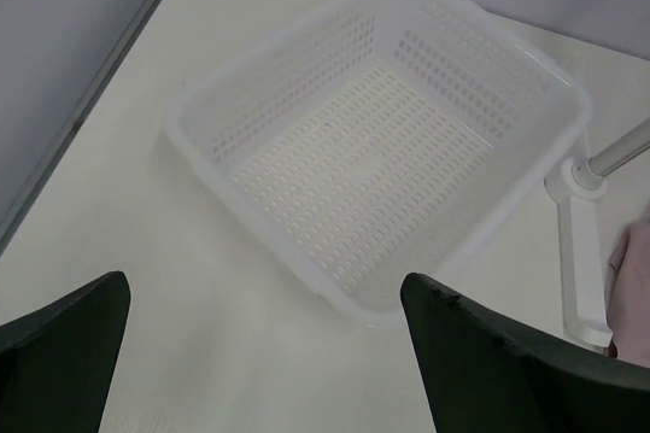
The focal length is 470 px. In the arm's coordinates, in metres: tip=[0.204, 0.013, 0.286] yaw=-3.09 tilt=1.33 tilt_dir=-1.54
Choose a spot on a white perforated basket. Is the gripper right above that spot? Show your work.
White perforated basket: at (376, 138)
Spot straight below the gripper: (239, 396)
Offset right in the image ≈ 0.140 m
Offset up in the image ≈ 0.275 m
Image right, in the arm's axes = (cos(yaw), sin(yaw)) = (cos(-3.09), sin(-3.09)) = (-0.999, -0.052)
Image up, in the arm's axes = (-sin(yaw), cos(yaw)) = (0.052, -0.999)
Move = offset right × image right + offset up × image up = 0.140 × (-0.999, -0.052) + 0.275 × (0.052, -0.999) = (-0.126, -0.282) m
New position = tip + move = (0.204, 0.013) + (-0.126, -0.282) = (0.078, -0.269) m
Distance to move = √((-0.126)² + (-0.282)²) = 0.309 m
Lined up (within 0.02 m)? 0.309 ≥ 0.02, so no
